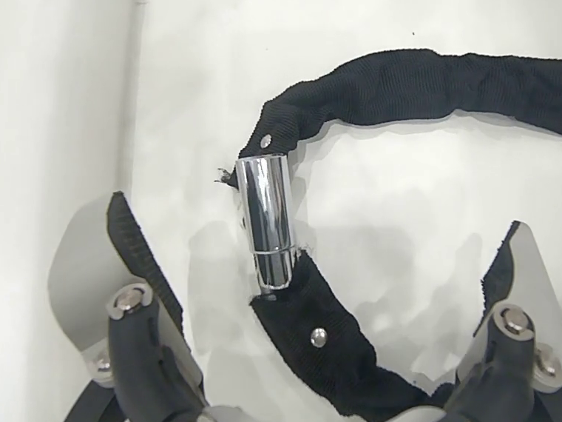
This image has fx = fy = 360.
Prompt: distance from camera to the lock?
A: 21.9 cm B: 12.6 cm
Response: B

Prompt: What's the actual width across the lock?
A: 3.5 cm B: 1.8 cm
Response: B

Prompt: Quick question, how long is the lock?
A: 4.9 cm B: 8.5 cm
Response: A

